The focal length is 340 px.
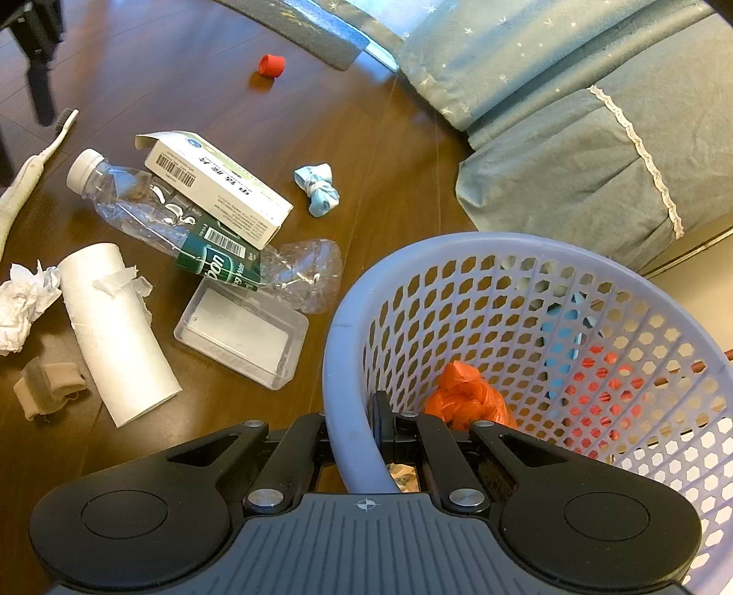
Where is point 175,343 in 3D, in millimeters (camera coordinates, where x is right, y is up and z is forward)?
(-112, -12, 207)

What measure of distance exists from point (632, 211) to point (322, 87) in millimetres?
555

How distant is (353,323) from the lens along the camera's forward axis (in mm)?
122

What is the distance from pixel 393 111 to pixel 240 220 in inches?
21.48

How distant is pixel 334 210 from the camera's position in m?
0.35

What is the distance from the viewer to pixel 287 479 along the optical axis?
0.07m

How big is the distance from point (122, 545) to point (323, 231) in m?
0.32

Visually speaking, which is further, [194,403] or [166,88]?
[166,88]

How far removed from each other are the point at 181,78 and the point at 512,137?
55.5cm

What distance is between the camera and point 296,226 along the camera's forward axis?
12.35 inches

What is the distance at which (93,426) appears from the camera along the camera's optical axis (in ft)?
0.51

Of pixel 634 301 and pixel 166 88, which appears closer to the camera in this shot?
pixel 634 301

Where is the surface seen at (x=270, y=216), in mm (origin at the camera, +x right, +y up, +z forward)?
(-53, 74, 225)

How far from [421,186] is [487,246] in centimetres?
38.2

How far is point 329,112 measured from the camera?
0.45 metres

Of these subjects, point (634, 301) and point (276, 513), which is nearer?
point (276, 513)

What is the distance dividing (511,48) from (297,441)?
2.555 feet

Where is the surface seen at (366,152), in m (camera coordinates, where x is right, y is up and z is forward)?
(0.027, 0.247, 0.454)

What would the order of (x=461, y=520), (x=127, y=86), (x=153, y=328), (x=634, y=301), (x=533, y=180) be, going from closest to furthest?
1. (x=461, y=520)
2. (x=634, y=301)
3. (x=153, y=328)
4. (x=127, y=86)
5. (x=533, y=180)

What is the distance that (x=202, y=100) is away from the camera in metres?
0.31

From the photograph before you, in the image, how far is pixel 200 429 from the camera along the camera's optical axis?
19.5 cm

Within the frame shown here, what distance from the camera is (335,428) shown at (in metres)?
0.09

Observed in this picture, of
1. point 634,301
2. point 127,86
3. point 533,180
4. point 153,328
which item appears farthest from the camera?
point 533,180
